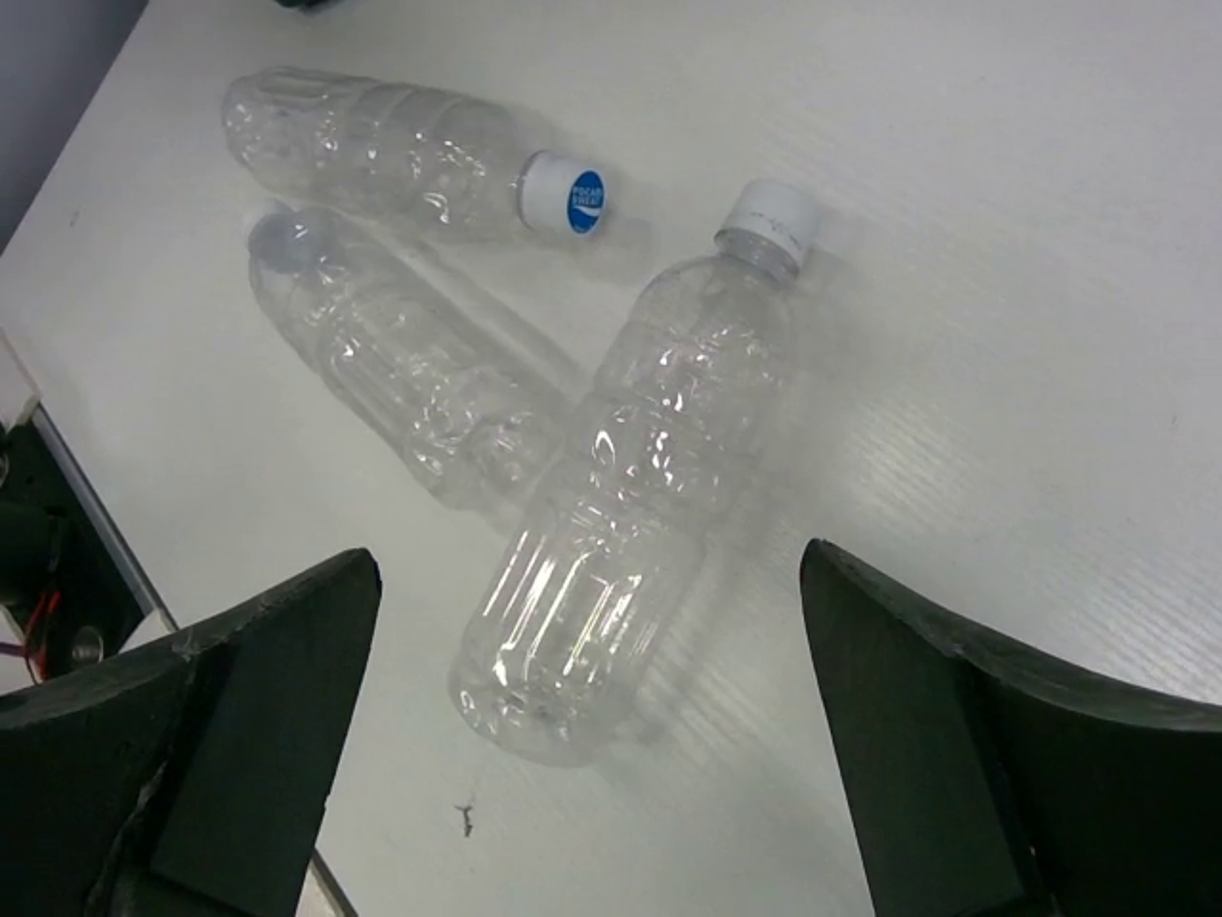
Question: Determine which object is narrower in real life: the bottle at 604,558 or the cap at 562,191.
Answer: the cap

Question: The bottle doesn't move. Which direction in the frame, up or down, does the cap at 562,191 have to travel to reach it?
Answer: down

